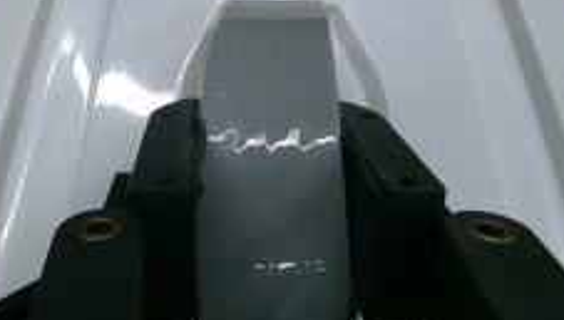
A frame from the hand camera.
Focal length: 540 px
(1) Hey, which is nearer the camera, point (55, 288) or point (398, 219)?
Solution: point (55, 288)
(2) What's the as-the-crow-flies distance from point (55, 288) to point (105, 219) in cm?
Solution: 1.4
(3) What is the distance between the camera and point (175, 219) in cm?
Solution: 7.6
(4) I want to know how far point (118, 254) is from point (398, 219). Give it in cm.
Solution: 3.9
